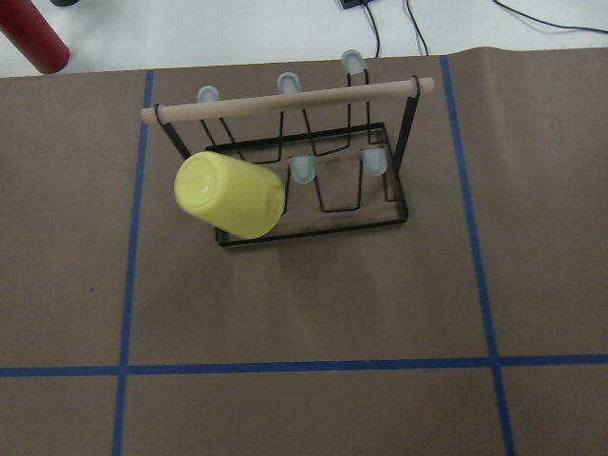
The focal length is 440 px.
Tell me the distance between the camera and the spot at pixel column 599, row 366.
44.2 cm
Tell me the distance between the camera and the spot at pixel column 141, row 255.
51.9 cm
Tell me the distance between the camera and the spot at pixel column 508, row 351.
45.5 cm
